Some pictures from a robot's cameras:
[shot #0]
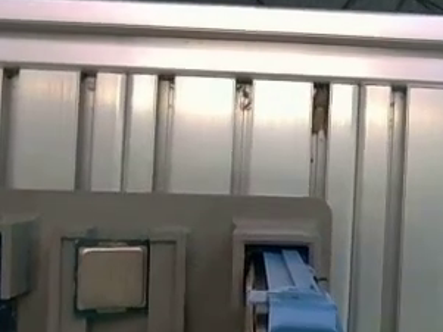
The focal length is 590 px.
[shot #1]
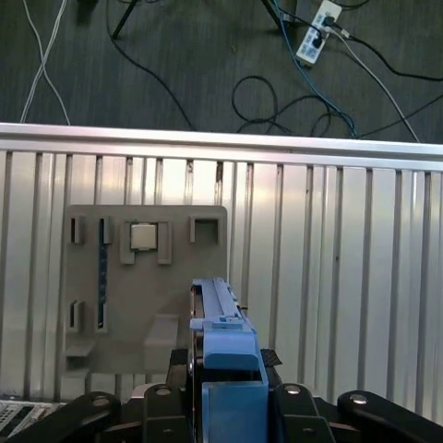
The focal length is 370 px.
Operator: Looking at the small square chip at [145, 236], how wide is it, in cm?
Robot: 3.2 cm
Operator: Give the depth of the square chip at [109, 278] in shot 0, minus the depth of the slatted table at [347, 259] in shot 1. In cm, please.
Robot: -20.6 cm
